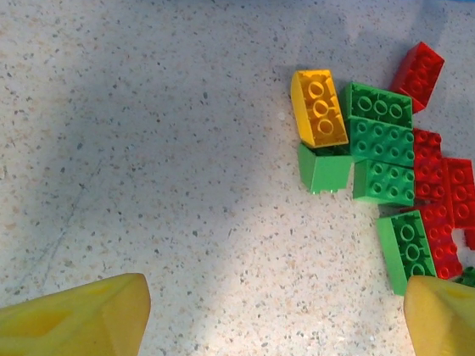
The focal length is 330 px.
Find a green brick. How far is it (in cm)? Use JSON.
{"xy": [402, 235], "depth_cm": 26.5}
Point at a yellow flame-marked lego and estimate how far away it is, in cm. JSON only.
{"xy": [317, 112], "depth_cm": 26.6}
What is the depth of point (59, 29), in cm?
23.1
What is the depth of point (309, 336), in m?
0.244
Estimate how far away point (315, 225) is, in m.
0.264
